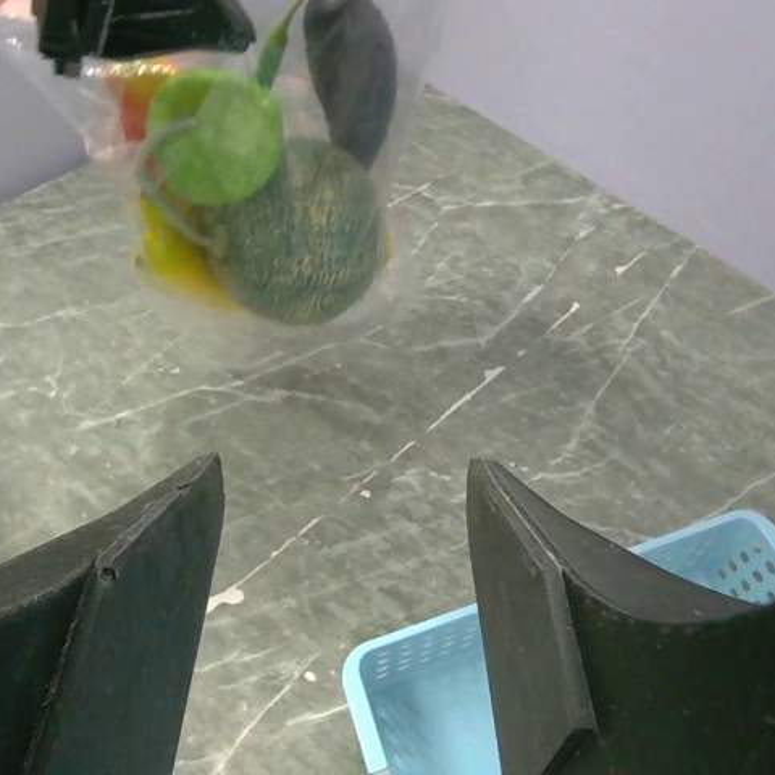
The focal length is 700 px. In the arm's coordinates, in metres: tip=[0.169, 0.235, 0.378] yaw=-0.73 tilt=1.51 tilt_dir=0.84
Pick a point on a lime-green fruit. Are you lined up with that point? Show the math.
Lime-green fruit: at (215, 152)
Going straight down, the gripper lands at: (364, 734)
Gap right in the picture ~ -0.078 m
Gap up in the picture ~ 0.245 m
Picture right, in the arm's axes = (cos(yaw), sin(yaw)) = (cos(-0.73), sin(-0.73)) = (0.745, -0.667)
Picture up, in the arm's axes = (-sin(yaw), cos(yaw)) = (0.667, 0.745)
Move = gap right * picture right + gap up * picture up = -0.078 * (0.745, -0.667) + 0.245 * (0.667, 0.745) = (0.105, 0.235) m
Goal = tip + move = (0.169, 0.235) + (0.105, 0.235) = (0.274, 0.470) m
Distance to move = sqrt(0.105**2 + 0.235**2) = 0.257 m
Lined up (within 0.02 m)? 0.257 >= 0.02, so no
